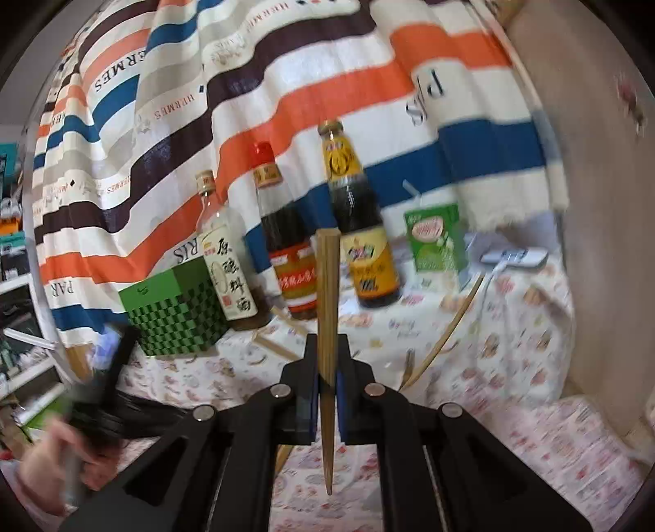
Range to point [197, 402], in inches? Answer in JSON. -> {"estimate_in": 15.5}
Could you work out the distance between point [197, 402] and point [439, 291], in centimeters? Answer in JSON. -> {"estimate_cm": 45.9}
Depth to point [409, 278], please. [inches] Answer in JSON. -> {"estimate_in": 14.4}
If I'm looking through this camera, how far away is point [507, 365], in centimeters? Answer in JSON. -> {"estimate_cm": 26.7}
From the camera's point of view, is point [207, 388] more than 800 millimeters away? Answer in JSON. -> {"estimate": false}
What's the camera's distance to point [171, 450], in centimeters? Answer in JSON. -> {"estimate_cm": 4.8}
